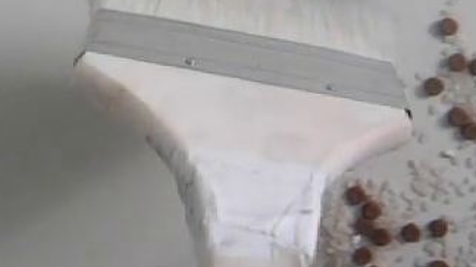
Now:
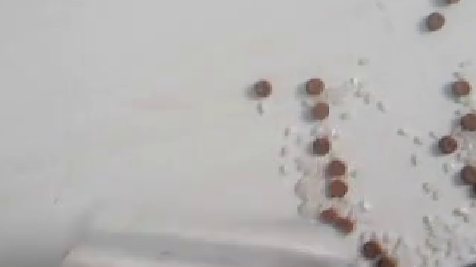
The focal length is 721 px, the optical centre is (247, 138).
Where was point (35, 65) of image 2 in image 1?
[3, 10]
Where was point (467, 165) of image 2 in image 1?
[454, 106]
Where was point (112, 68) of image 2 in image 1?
[83, 12]
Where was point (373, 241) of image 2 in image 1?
[357, 187]
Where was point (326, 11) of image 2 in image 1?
out of view
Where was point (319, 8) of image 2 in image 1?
out of view
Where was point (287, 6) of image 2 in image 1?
out of view
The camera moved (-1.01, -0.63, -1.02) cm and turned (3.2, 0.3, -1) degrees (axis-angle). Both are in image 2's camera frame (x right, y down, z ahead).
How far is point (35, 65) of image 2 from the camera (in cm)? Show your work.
In image 1: (3, 10)
Lens distortion: small
Corrected for the turn = (3, 10) rotated by (-3.2, -0.3, 1) degrees = (3, 47)
Shift in x = 3 - 35 = -32 px
Pixels from centre = 3 - 247 = -244 px
Depth = (focal length × move right - pixels from centre × move ahead) / shift = (721 × (-1.01) - (-244) × (-1.02)) / (-32) = (-728.21 - 248.88) / (-32) = -977.09 / (-32) = 30.5 cm
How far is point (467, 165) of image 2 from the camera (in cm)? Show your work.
In image 1: (454, 106)
Lens distortion: small
Corrected for the turn = (454, 106) rotated by (-3.2, -0.3, 1) degrees = (450, 150)
Shift in x = 450 - 467 = -17 px
Pixels from centre = 450 - 247 = 203 px
Depth = (focal length × move right - pixels from centre × move ahead) / shift = (721 × (-1.01) - 203 × (-1.02)) / (-17) = (-728.21 - (-207.06)) / (-17) = -521.15 / (-17) = 30.7 cm
